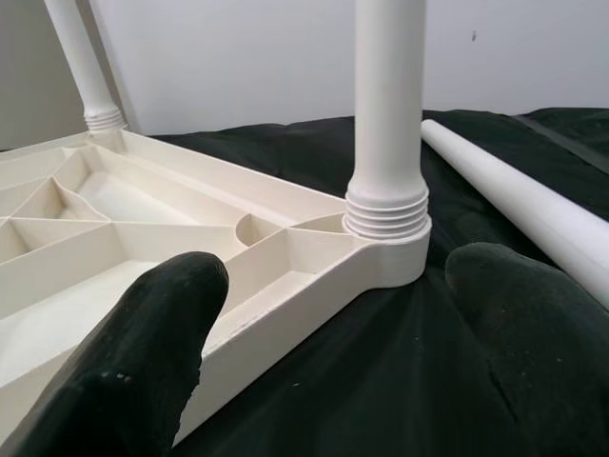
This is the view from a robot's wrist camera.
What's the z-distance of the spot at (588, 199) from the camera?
I'd say 28.8 centimetres.
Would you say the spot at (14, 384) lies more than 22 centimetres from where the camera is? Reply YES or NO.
NO.
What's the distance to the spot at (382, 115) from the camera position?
I'd say 19.0 centimetres.
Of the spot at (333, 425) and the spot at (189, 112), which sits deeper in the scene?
The spot at (189, 112) is deeper.
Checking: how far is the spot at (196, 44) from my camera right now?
I'd say 49.0 centimetres.
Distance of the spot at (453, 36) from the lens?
The camera is 46.3 centimetres from the spot at (453, 36).
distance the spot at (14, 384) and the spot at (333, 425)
Estimated: 13.1 centimetres.
